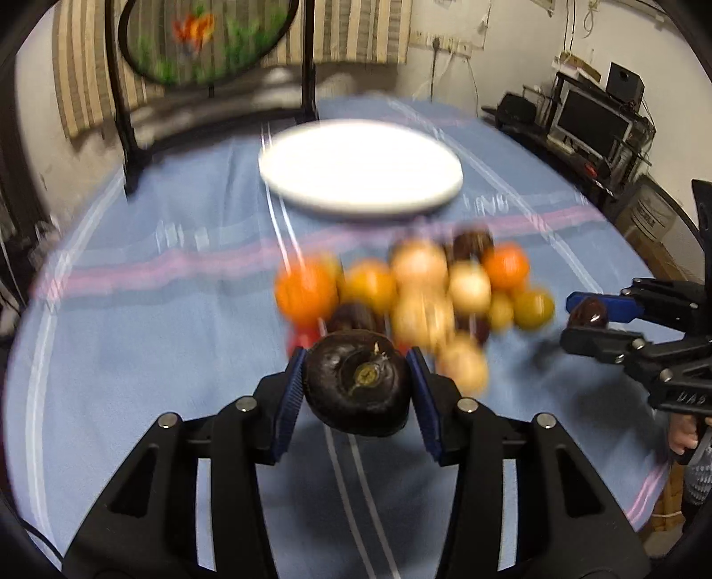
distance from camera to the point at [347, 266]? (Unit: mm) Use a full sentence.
Measured from the camera, the point at [347, 266] is 236 mm away.
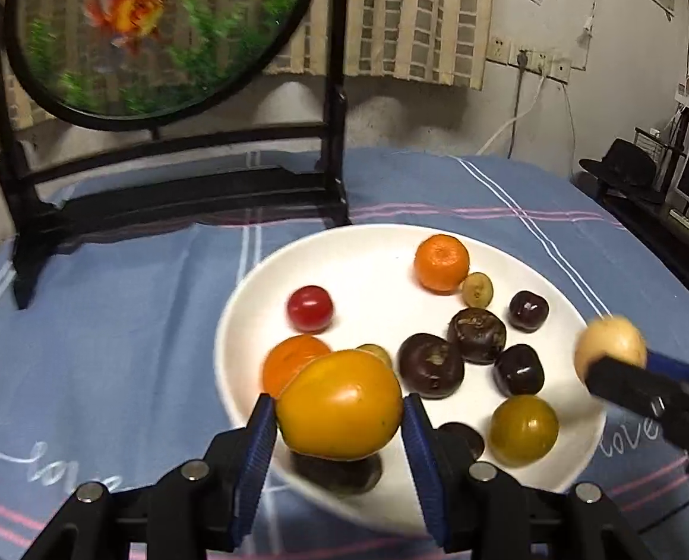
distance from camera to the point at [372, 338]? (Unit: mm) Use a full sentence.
Measured from the camera, the point at [372, 338] is 251 mm away.
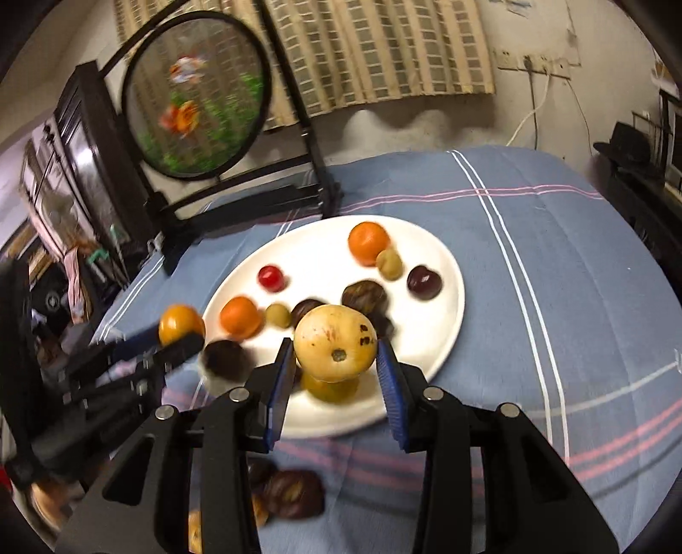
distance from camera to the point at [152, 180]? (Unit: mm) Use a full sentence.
Measured from the camera, the point at [152, 180] is 1176 mm away.
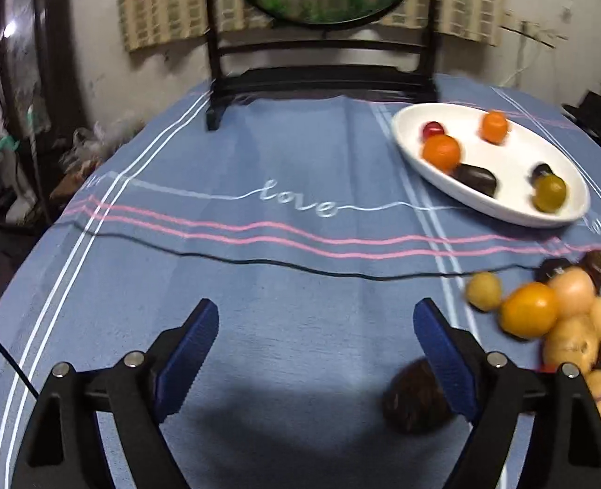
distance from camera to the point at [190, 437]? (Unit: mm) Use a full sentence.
Measured from the camera, the point at [190, 437] is 120 mm away.
